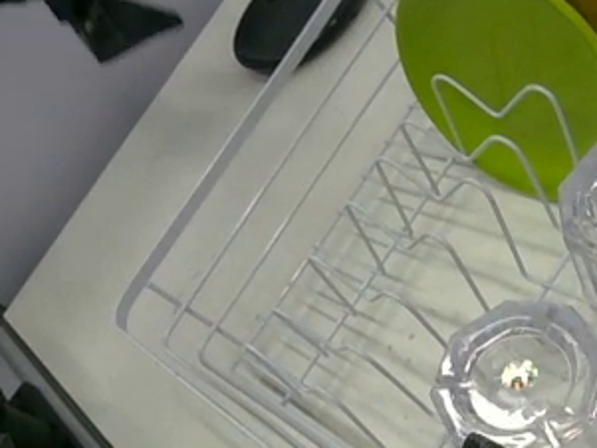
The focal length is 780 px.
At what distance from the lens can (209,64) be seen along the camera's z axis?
82.7 cm

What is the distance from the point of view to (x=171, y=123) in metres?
0.808

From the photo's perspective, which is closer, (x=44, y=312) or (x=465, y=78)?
(x=465, y=78)

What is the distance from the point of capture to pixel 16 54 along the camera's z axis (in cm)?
80.0

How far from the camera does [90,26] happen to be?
0.605 m

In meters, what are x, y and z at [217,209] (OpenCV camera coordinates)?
(-0.070, -0.012, 0.668)

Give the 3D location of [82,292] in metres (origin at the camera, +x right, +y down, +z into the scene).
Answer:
(-0.209, 0.066, 0.739)

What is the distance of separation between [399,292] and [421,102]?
11.7 cm

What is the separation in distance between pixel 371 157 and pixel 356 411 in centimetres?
20.1

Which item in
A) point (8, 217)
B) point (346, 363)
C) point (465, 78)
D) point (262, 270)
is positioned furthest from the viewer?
point (8, 217)

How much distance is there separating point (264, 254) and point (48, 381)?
0.248 meters

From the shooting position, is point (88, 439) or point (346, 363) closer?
point (346, 363)

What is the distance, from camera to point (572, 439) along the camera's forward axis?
10.48 inches

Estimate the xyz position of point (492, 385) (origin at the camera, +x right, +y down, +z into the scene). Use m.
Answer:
(0.072, 0.060, 0.291)

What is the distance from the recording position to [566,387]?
276mm

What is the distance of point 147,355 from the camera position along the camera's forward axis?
61.8 cm

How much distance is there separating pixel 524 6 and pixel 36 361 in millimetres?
531

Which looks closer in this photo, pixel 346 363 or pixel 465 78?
pixel 465 78

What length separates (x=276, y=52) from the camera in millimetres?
718

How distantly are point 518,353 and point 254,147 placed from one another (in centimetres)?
42.4

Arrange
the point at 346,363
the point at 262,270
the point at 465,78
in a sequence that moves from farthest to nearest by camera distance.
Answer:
the point at 262,270, the point at 346,363, the point at 465,78

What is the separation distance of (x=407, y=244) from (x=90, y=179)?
0.483m

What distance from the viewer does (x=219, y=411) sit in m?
0.513
